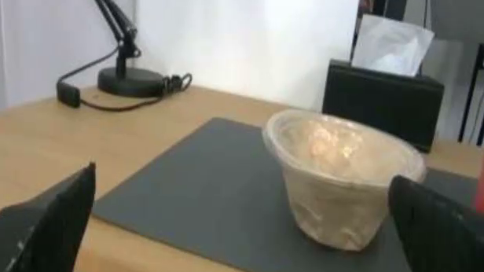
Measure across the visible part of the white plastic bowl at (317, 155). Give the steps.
True span ≈ 13.4 cm
Endpoints: (272, 116), (386, 213)
Apparent span = √((386 - 272)² + (213 - 116)²) = 150 px
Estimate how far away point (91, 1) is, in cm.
96.7
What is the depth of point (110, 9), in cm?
78.8
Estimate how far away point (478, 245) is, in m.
0.088
